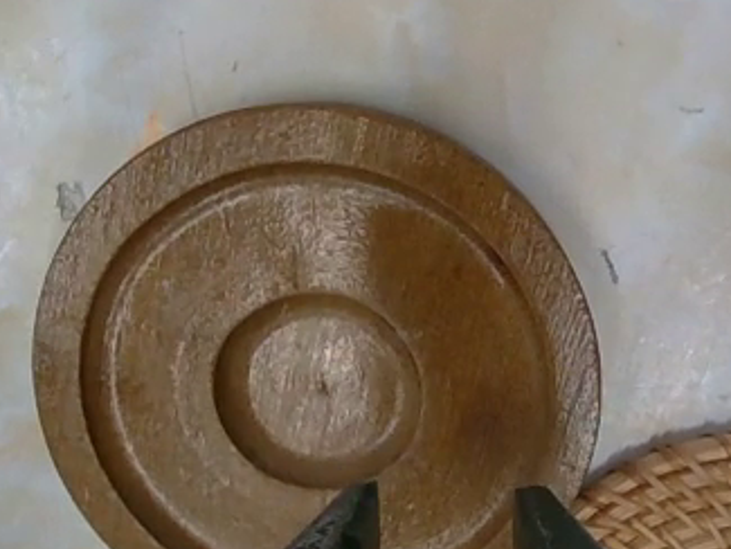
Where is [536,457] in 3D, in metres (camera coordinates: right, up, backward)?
(0.034, -0.036, -0.169)

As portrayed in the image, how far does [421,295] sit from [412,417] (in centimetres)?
2.5

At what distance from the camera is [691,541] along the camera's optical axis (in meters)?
0.175

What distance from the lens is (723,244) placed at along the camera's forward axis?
6.52 inches

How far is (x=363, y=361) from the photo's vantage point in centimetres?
17.4

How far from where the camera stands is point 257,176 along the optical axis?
16.4 cm

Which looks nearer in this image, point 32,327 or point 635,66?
point 635,66

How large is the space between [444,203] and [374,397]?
4.2cm

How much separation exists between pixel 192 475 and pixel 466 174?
0.269 feet

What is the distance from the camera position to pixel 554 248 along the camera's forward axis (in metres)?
0.159

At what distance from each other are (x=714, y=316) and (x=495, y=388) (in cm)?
4.6

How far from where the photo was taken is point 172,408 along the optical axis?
17.8 cm

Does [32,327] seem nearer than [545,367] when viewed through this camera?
No

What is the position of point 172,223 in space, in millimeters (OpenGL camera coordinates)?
(-35, 9, -167)

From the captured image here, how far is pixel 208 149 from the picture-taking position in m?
0.164

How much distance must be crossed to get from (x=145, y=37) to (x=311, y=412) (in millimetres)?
77

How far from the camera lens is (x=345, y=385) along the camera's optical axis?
0.177 metres

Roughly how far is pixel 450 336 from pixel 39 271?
8.3cm

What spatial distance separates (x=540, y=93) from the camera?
0.539 ft

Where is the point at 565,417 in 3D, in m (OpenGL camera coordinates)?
(0.039, -0.028, -0.167)
